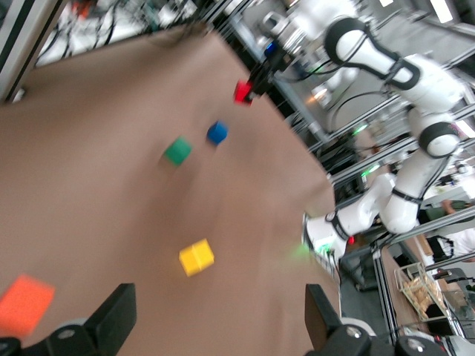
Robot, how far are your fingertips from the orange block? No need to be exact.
352 millimetres, roughly.
